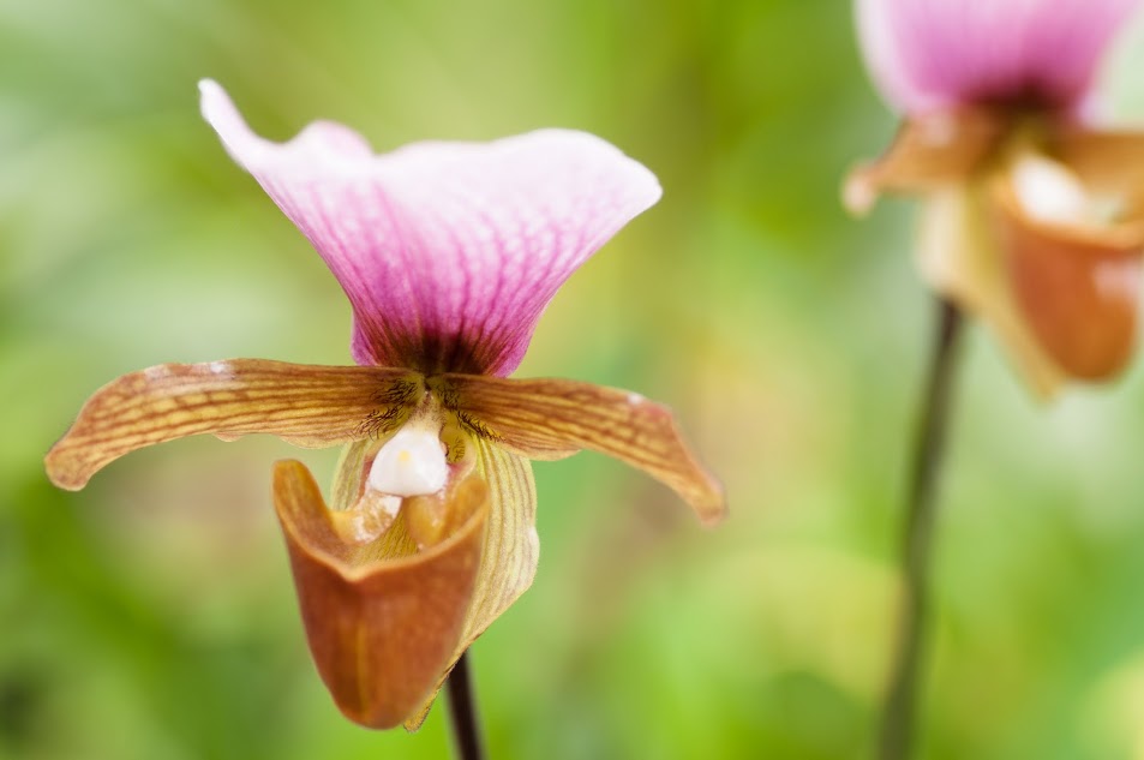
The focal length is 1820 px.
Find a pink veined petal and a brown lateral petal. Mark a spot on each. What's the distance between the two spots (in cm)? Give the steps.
Pink veined petal: at (444, 228), depth ≈ 20.3 cm
Brown lateral petal: at (228, 410), depth ≈ 21.6 cm
Offset across the image ≈ 3.3 cm
Depth offset = 21.6 − 20.3 = 1.3 cm
Distance = √(offset across the image² + depth offset²) = √(3.3² + 1.3²) = 3.5 cm
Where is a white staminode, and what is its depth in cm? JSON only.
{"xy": [409, 465], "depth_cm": 21.9}
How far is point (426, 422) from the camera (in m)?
0.226
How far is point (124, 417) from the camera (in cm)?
21.1
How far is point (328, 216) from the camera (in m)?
0.204
